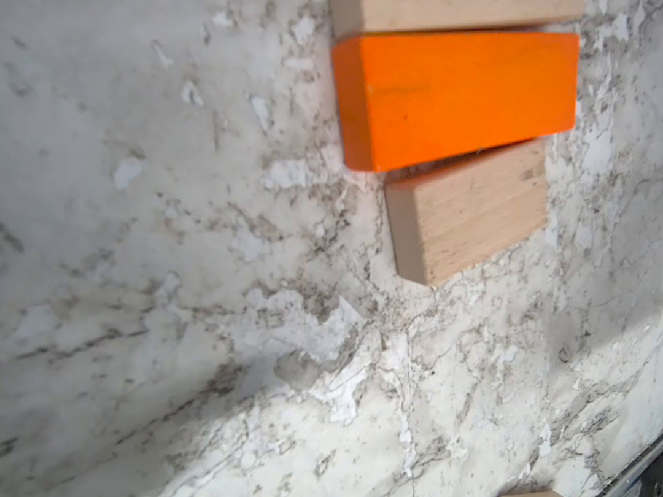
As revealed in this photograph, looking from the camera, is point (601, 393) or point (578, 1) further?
point (601, 393)

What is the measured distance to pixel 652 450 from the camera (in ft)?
0.945

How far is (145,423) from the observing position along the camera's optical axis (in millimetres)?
100

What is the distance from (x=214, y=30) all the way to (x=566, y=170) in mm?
145

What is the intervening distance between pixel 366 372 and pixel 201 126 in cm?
8.3

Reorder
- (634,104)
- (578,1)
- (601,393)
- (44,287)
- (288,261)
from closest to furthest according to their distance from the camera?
(44,287)
(288,261)
(578,1)
(634,104)
(601,393)

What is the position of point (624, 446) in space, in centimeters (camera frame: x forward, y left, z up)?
(26.0, -20.6, -13.0)

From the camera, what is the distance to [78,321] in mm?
91

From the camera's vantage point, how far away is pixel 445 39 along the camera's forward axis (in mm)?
112

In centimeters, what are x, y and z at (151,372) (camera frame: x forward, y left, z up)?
(9.9, 4.2, -2.8)

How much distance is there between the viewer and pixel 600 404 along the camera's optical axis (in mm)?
227

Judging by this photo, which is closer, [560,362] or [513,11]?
[513,11]

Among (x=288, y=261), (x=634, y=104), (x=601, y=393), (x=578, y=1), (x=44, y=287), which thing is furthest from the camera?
(x=601, y=393)

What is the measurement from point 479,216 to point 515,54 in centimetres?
4.6

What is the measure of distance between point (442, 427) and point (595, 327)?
11.2cm

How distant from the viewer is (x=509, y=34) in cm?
12.4

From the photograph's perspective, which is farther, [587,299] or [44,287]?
[587,299]

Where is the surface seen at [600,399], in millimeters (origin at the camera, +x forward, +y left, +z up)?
(226, -161, -85)

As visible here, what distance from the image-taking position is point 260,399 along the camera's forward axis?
0.375 ft

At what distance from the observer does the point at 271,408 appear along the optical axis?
116 mm

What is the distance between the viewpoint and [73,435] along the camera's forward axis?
9.3 cm

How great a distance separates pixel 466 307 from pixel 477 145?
0.189ft

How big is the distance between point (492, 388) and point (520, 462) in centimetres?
5.6
